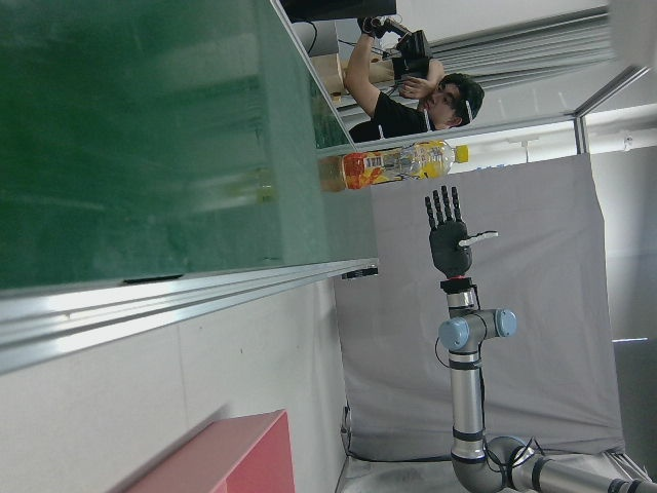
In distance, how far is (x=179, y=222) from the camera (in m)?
0.21

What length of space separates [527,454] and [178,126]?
1.32m

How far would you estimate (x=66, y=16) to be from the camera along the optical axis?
15.5 cm

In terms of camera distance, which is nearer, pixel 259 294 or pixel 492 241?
pixel 259 294

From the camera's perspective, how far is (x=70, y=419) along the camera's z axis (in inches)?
15.98

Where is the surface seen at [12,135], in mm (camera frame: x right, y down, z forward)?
(-87, -30, 129)

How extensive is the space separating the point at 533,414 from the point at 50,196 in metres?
1.78

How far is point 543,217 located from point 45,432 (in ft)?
5.24

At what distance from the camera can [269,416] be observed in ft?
2.16

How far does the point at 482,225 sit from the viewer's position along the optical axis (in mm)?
1662

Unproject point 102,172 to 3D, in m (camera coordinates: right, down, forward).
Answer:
(-0.079, -0.026, 0.164)

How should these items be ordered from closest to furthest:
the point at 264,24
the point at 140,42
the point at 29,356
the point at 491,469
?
1. the point at 29,356
2. the point at 140,42
3. the point at 264,24
4. the point at 491,469

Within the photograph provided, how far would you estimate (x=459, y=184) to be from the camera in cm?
168.2

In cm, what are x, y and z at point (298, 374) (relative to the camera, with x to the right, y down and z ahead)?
(-7.6, 30.9, 113.9)

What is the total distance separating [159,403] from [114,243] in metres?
0.43

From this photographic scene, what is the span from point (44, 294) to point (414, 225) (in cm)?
161.8

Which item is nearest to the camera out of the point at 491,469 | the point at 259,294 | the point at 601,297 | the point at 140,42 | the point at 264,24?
the point at 140,42

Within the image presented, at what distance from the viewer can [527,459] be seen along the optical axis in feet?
4.03

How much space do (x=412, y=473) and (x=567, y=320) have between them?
2.397ft

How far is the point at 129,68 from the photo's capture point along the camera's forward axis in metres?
0.19

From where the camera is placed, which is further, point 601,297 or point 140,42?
point 601,297

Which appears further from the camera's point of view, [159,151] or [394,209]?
[394,209]

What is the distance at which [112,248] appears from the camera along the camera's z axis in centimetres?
16.5
